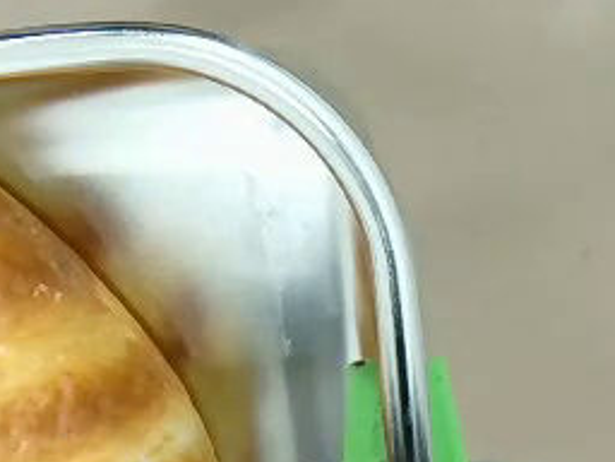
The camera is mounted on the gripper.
Query: How much distance separates the camera from the surface at (488, 133)? Tell me briefly.
Result: Somewhere near 34.1 cm.
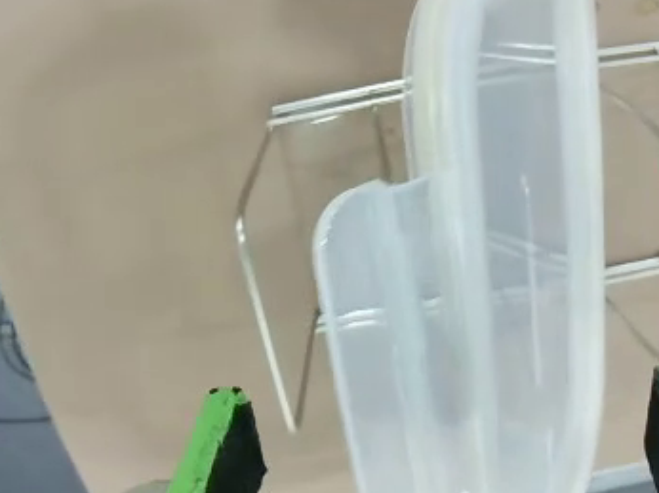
Query: How much distance separates the camera from the surface at (446, 128)? Tell me briefly.
Result: Somewhere near 10.4 cm.
